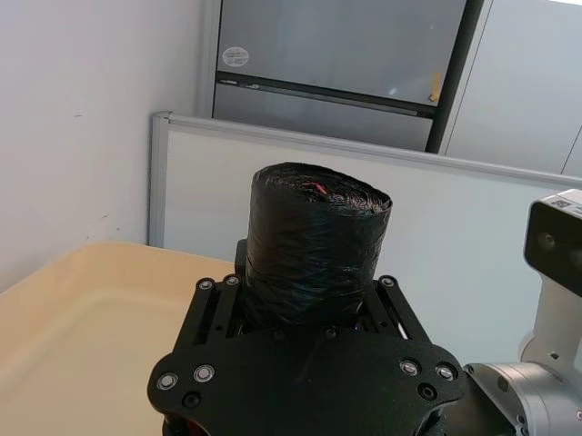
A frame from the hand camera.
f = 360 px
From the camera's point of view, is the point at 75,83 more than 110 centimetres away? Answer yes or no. no
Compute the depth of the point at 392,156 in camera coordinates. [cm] 69.9 centimetres
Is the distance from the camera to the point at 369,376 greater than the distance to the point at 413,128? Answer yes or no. no
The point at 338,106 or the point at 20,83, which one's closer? the point at 20,83
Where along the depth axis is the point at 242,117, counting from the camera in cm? 95.5 centimetres
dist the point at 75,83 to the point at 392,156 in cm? 53.7 centimetres
